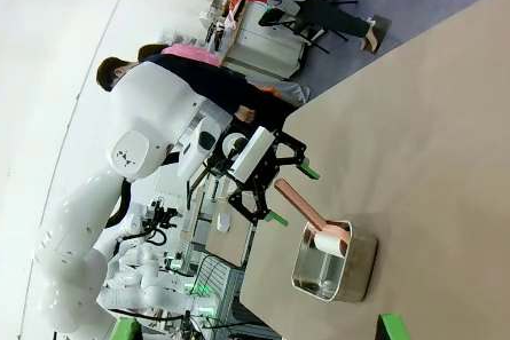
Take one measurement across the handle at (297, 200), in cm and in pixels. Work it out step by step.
Actual size ≈ 10.5 cm
Edge pixels: (277, 180), (323, 227)
Size in pixels = √((323 - 277)² + (227 - 180)²) = 66 px
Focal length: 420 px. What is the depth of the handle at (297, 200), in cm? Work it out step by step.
Depth = focal length × actual size / size in pixels = 420 × 10.5 / 66 = 66.8 cm
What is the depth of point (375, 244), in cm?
60.9
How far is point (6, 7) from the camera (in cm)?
331.5
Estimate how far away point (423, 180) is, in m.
0.553
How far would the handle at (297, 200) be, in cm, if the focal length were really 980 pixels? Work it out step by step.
Depth = focal length × actual size / size in pixels = 980 × 10.5 / 66 = 155.9 cm
